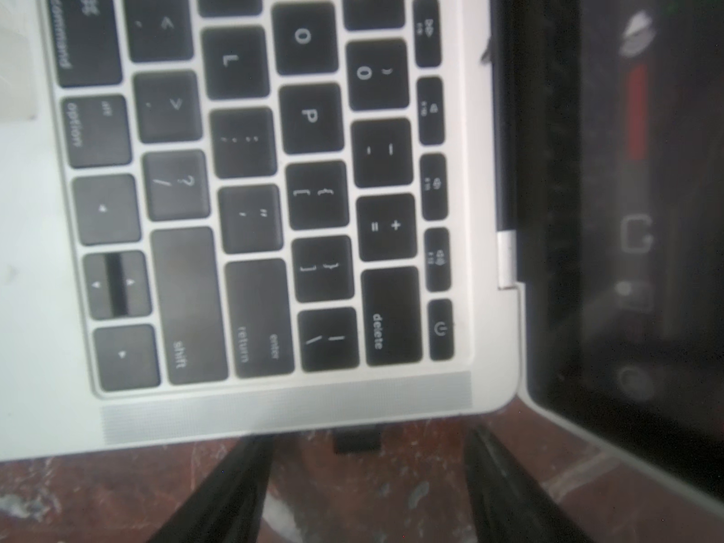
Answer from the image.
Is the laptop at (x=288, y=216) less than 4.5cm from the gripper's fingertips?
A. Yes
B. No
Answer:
B.
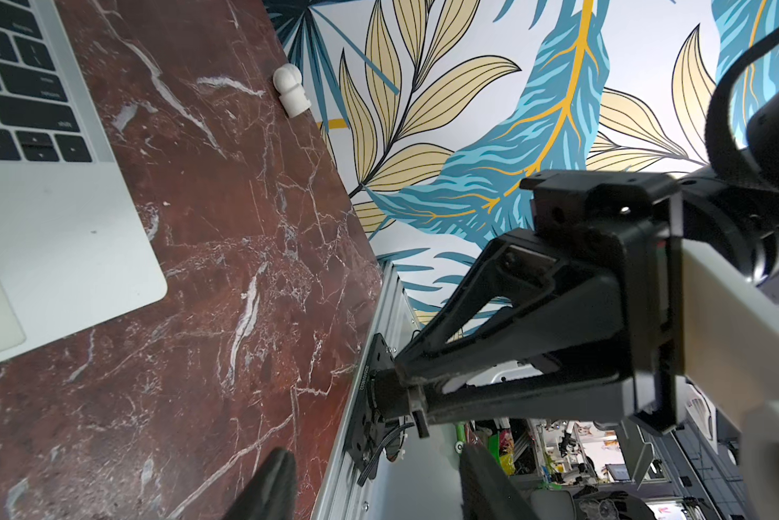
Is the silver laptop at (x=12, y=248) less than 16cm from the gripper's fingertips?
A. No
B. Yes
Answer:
A.
